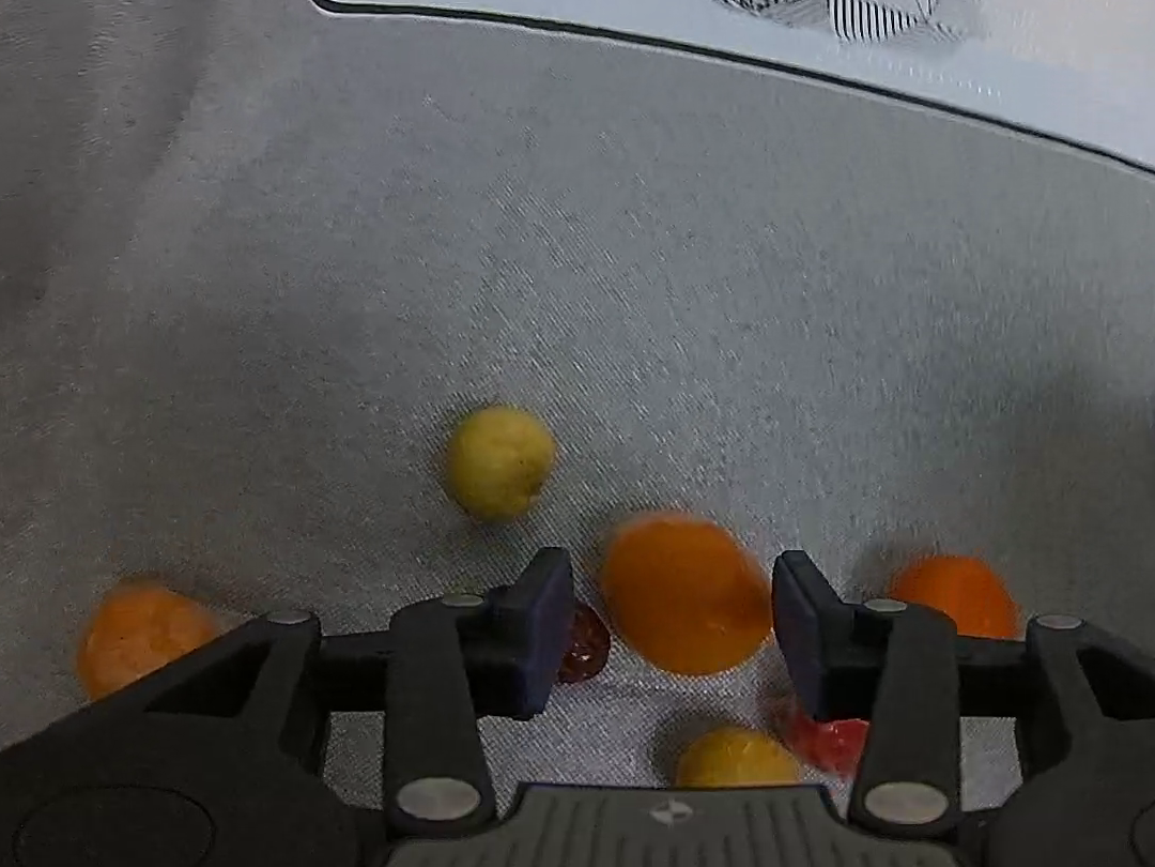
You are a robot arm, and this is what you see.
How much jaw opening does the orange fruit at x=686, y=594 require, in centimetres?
Close to 4.2cm.

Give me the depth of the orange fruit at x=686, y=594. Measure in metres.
Its depth is about 0.169m.

